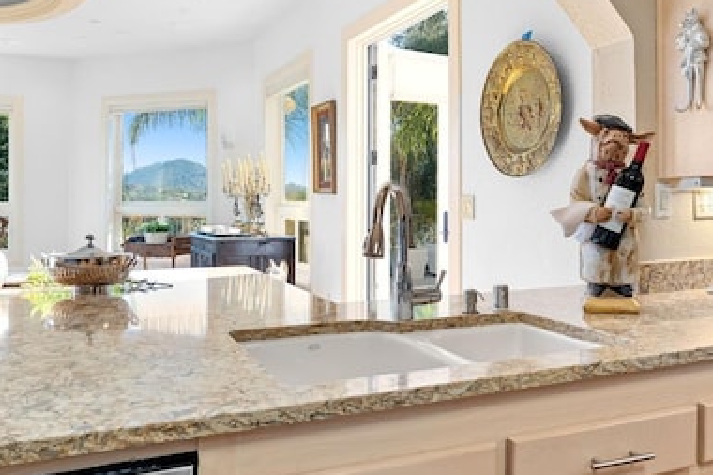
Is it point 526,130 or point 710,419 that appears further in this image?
point 526,130

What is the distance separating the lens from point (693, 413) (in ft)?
4.39

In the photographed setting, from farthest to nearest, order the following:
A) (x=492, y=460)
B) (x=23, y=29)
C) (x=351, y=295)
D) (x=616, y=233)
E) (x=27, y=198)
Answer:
1. (x=27, y=198)
2. (x=23, y=29)
3. (x=351, y=295)
4. (x=616, y=233)
5. (x=492, y=460)

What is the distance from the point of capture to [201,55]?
675 centimetres

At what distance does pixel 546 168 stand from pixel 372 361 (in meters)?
1.17

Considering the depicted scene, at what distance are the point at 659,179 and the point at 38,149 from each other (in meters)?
6.55

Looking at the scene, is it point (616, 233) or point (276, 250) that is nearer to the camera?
point (616, 233)

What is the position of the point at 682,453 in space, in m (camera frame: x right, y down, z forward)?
(0.65, 0.43, 1.32)

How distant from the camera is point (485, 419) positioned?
1.15 m

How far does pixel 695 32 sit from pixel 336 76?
2755mm

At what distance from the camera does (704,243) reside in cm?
218

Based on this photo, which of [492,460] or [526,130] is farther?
[526,130]

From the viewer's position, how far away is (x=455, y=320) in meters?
1.67

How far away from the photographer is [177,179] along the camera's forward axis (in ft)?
22.8

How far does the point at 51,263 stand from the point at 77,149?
5.50 meters

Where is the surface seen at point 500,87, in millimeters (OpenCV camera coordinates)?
(568, -592, 2611)

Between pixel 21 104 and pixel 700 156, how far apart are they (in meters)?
6.76

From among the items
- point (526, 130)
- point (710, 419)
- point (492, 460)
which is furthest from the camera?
point (526, 130)

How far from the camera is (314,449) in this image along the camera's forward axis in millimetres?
1029

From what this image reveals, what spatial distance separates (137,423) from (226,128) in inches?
237

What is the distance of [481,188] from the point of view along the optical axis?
286cm

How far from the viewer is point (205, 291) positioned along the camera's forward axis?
6.86 ft

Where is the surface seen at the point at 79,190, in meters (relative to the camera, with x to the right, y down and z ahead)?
(-2.86, -0.49, 7.08)
